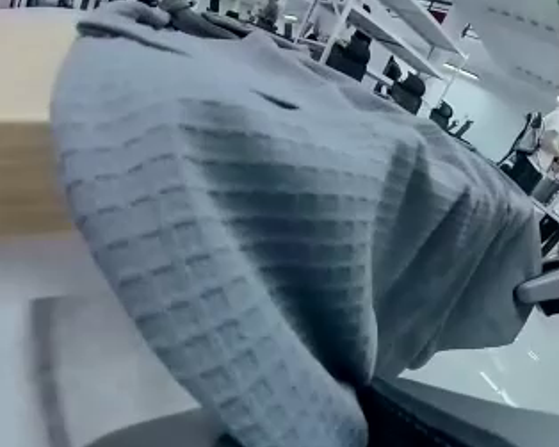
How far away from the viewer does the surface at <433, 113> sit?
2710 millimeters

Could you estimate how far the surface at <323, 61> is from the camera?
2166 millimeters

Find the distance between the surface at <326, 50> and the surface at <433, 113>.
1531 millimeters

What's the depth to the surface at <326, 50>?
2097 millimeters

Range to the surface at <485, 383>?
850 millimeters

